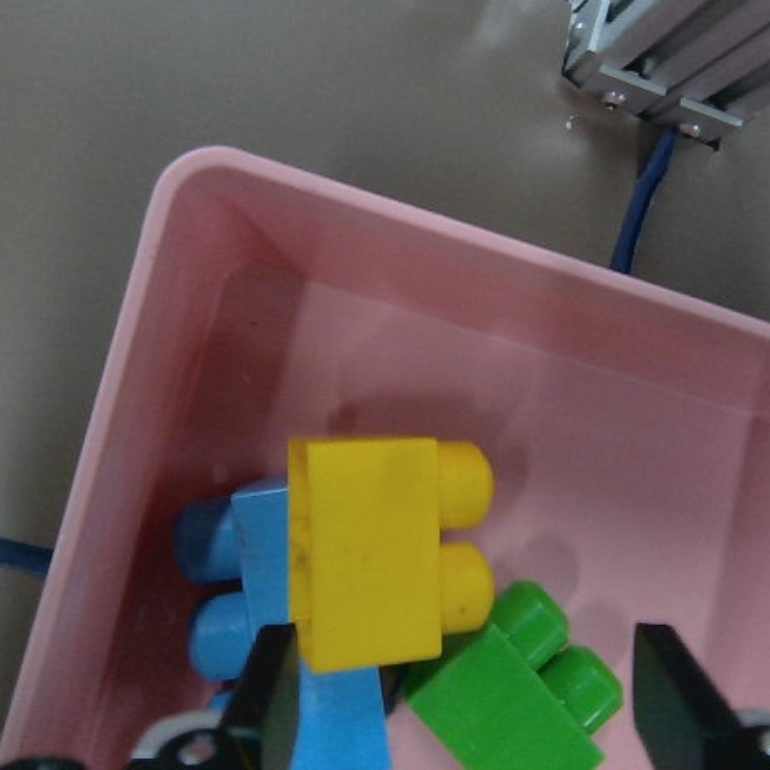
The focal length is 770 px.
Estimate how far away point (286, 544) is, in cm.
23.5
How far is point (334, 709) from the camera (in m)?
0.239
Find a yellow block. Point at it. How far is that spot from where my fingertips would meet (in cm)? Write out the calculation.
Where the fingertips would meet: at (475, 651), depth ≈ 16.0 cm
Yellow block: at (380, 589), depth ≈ 21.5 cm
Ahead = object depth - fingertip depth = 21.5 - 16.0 = 5.5 cm
Right of the fingertips ≈ -2.2 cm
Down from the fingertips ≈ 0.2 cm
Distance = √(ahead² + right² + down²) = √(5.5² + (-2.2)² + 0.2²) = 5.9 cm
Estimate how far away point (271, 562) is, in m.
0.234
